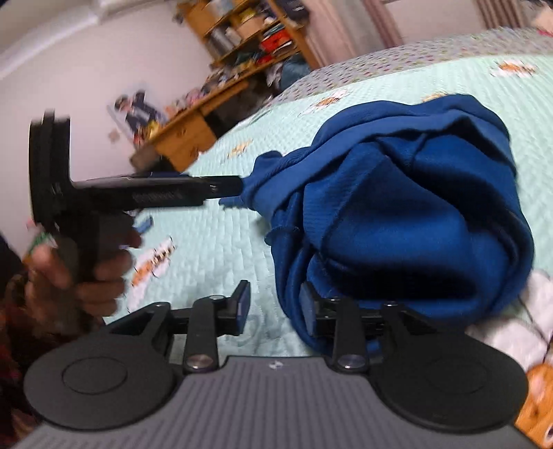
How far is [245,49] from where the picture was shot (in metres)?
2.14

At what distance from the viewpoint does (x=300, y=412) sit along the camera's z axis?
0.04m

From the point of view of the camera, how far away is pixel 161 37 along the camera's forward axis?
72.77 inches

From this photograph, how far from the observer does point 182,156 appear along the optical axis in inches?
62.01

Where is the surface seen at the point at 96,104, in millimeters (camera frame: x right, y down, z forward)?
(-1439, -962, 1505)

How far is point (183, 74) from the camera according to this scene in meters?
2.06

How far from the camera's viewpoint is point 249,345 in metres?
0.22

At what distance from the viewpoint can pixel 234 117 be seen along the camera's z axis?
2132 millimetres

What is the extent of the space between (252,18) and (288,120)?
6.251 ft

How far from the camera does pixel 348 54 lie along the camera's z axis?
1.88m

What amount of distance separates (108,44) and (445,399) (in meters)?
2.66

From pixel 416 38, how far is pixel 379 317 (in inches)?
99.12

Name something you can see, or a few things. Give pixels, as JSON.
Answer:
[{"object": "blue garment", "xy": [408, 207]}]

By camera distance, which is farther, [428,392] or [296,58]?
[296,58]

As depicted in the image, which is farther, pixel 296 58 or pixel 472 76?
pixel 296 58

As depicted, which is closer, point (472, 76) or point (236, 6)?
point (472, 76)

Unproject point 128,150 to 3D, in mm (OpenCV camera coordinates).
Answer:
(-1187, -600, 1754)

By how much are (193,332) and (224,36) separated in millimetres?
2796
